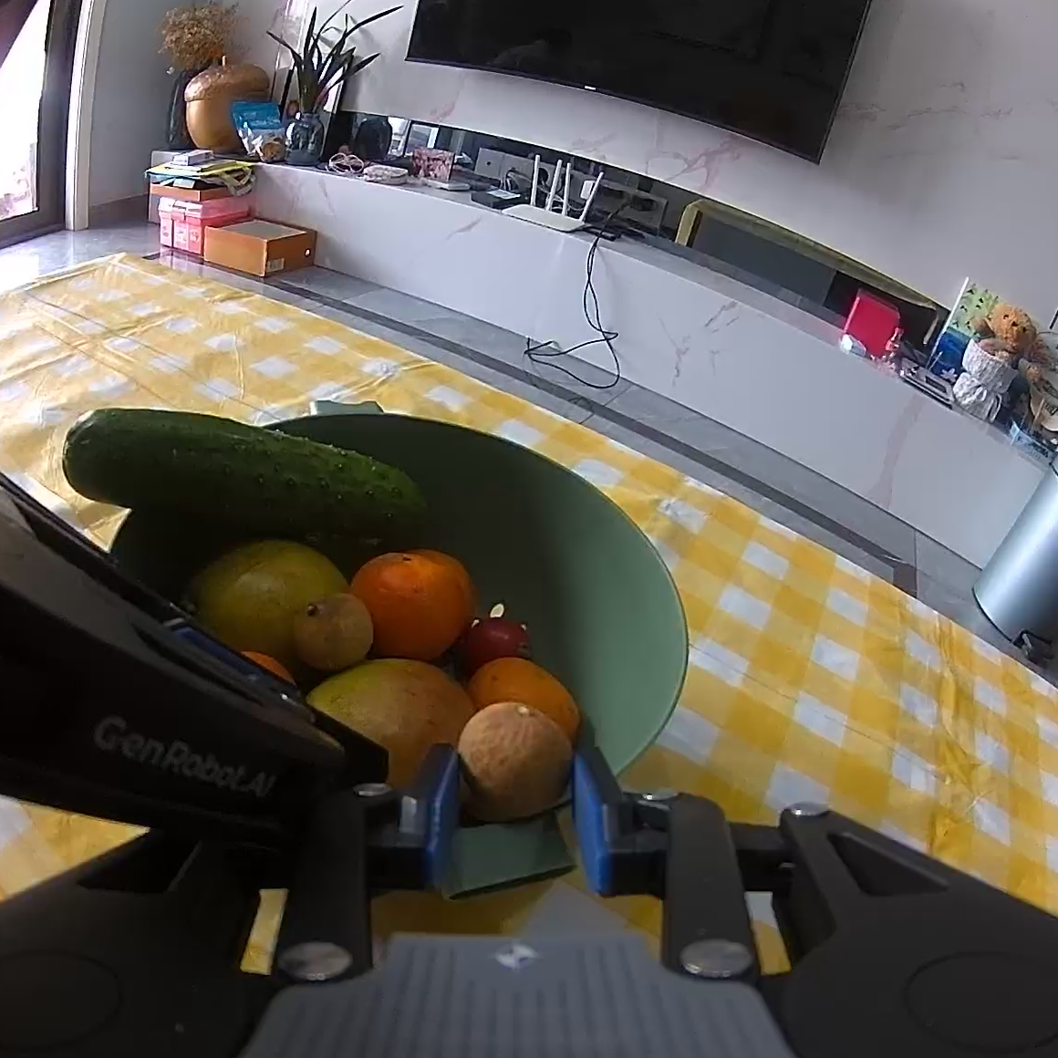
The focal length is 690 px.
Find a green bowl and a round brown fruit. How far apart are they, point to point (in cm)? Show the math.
Green bowl: pixel (545, 548), depth ≈ 29.1 cm
Round brown fruit: pixel (515, 753), depth ≈ 14.1 cm
Difference in the image plane ≈ 5.6 cm
Depth difference = 29.1 − 14.1 = 15.0 cm
Total distance = √(difference in the image plane² + depth difference²) = √(5.6² + 15.0²) = 16.0 cm
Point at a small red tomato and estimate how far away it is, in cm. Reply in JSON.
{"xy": [494, 638], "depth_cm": 27.1}
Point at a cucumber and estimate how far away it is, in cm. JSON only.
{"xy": [252, 478], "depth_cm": 21.6}
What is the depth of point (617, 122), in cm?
146.6
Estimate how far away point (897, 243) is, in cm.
131.0
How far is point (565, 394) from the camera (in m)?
1.48
